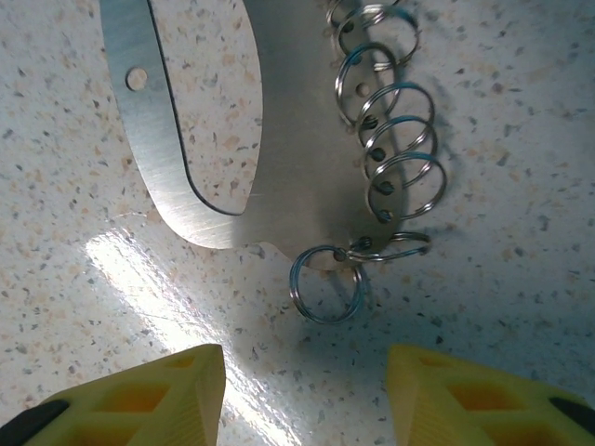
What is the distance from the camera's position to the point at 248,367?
0.388 ft

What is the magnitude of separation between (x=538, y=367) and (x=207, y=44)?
14.3 centimetres

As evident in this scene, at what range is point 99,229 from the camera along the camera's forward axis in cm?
12.4

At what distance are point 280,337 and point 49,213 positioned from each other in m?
0.091

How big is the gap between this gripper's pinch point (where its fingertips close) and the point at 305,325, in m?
0.023

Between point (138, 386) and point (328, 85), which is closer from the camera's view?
point (138, 386)

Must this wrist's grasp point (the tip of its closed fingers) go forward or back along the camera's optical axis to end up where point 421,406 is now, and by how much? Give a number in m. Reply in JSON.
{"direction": "back", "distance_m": 0.024}

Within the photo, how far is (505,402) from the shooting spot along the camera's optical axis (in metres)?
0.066

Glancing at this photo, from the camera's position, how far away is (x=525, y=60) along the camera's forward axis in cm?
10.5

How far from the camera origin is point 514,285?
0.351 feet

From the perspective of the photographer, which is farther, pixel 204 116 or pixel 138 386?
pixel 204 116

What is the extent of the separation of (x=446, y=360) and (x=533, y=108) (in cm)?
7.8

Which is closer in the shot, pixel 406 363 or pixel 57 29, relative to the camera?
pixel 406 363

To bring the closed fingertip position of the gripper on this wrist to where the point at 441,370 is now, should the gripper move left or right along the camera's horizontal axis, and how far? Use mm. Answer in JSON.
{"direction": "right", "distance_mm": 28}

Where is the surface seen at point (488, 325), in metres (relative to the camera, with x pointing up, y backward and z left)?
(-0.030, -0.108, -0.057)

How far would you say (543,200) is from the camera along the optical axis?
10.5cm

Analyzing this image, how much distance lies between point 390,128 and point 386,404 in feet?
0.280

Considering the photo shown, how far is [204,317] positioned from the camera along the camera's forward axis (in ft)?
0.393

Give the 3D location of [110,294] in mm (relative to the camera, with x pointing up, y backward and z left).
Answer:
(-23, -124, 65)

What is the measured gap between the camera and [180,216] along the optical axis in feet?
0.393

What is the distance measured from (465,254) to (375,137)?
0.146 feet

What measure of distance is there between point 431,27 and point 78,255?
137mm

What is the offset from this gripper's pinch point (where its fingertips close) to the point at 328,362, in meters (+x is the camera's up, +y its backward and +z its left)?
(-0.008, -0.022, -0.008)

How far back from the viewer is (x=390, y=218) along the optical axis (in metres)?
0.110

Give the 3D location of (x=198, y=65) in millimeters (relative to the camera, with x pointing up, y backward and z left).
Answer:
(53, -118, 33)
